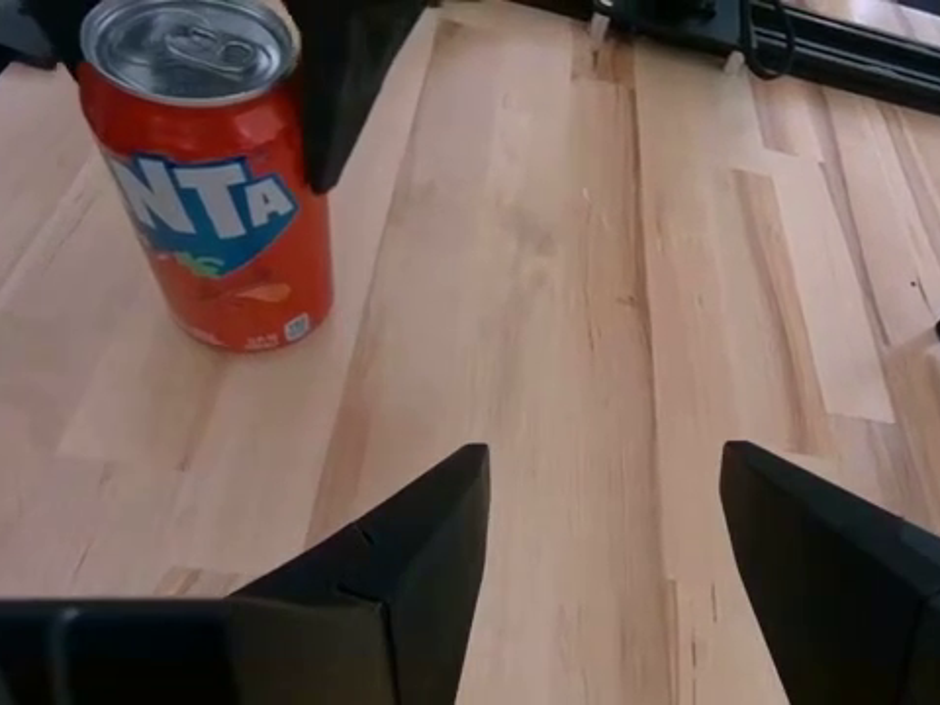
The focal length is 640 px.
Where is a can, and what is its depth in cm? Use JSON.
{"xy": [190, 59], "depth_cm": 17.4}
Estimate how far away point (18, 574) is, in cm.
20.4
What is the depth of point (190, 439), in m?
0.240
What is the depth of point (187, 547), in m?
0.220
